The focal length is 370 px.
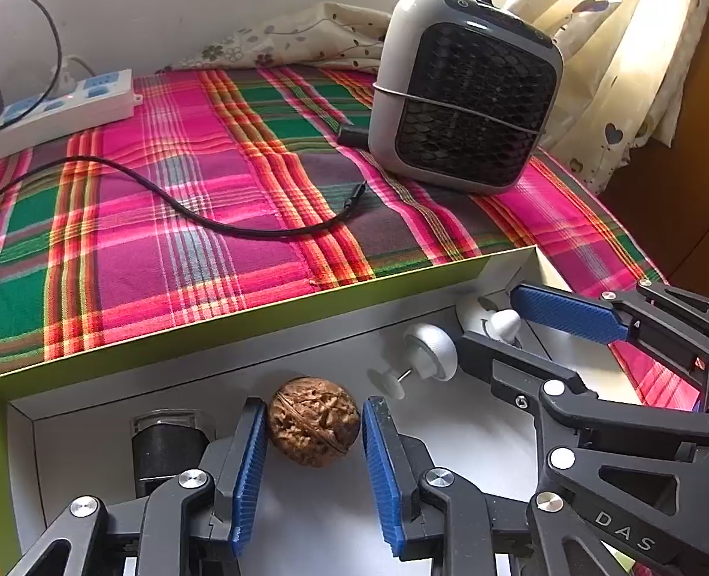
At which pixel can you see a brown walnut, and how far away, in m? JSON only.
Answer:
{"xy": [314, 429], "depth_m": 0.103}

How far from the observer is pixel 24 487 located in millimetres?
70

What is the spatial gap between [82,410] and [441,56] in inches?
9.57

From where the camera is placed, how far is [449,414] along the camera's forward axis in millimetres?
141

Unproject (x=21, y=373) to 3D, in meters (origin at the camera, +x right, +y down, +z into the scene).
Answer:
(-0.101, 0.025, 0.077)

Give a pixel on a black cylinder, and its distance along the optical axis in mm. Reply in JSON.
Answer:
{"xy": [167, 448], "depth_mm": 89}

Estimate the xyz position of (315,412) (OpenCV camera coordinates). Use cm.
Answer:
(-1.1, 3.7, 10.5)

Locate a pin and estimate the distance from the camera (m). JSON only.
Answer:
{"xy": [427, 353], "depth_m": 0.134}

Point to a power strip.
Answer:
[14,116]

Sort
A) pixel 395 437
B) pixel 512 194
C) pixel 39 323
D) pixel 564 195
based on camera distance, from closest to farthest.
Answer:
1. pixel 395 437
2. pixel 39 323
3. pixel 512 194
4. pixel 564 195

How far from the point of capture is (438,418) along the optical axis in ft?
0.456

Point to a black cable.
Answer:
(191, 214)

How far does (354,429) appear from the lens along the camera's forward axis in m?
0.108

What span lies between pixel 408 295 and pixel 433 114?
0.125 metres

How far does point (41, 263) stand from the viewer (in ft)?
0.452

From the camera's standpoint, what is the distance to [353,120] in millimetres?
298

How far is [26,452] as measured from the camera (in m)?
0.080

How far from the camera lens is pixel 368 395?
5.44 inches

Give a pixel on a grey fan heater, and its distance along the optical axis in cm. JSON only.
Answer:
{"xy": [464, 92], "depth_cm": 19.3}

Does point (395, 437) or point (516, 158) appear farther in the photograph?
point (516, 158)

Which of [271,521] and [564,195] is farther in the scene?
[564,195]

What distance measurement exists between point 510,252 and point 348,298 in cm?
8.6

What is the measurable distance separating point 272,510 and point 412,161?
0.678 feet
